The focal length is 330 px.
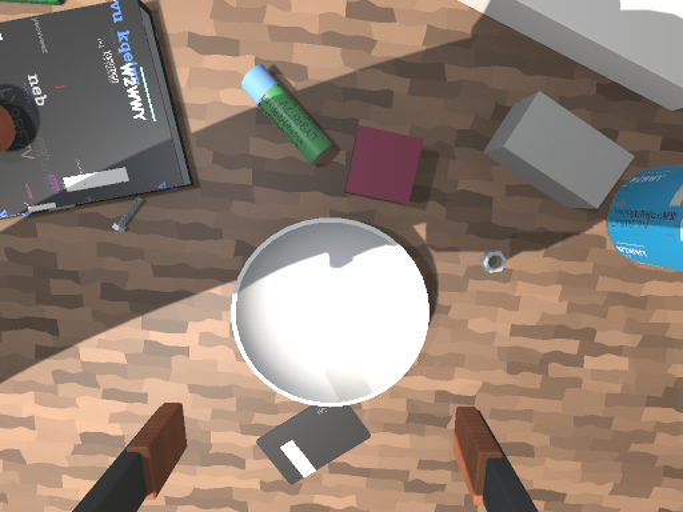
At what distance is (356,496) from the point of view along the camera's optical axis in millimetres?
298

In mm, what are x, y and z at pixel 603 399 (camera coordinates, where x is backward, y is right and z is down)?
(-285, 226, 123)

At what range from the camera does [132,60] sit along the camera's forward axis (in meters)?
0.218

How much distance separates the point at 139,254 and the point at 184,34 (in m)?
0.163

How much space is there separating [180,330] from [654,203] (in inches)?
13.90

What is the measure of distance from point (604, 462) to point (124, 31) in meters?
0.507

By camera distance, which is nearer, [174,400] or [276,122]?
[276,122]

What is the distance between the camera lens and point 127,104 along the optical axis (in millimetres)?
222

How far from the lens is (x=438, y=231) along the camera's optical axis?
0.846 feet

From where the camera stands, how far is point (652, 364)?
0.280 metres

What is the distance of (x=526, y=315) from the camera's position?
27.1 cm

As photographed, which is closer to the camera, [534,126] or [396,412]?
[534,126]

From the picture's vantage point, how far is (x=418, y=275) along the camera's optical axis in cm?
23.0

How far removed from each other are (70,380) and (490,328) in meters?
0.350

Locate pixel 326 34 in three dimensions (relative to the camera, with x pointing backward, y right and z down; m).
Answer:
(-0.233, -0.011, -0.156)

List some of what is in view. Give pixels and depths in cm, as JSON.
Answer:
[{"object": "card", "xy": [312, 440], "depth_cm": 28.7}, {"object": "bolt", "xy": [127, 215], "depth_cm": 24.6}, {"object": "nut", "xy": [498, 263], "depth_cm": 25.9}, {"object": "book", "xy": [87, 110], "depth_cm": 22.2}, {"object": "block", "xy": [383, 166], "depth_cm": 20.9}, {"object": "battery", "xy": [286, 114], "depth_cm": 22.2}]

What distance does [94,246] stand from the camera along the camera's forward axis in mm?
256
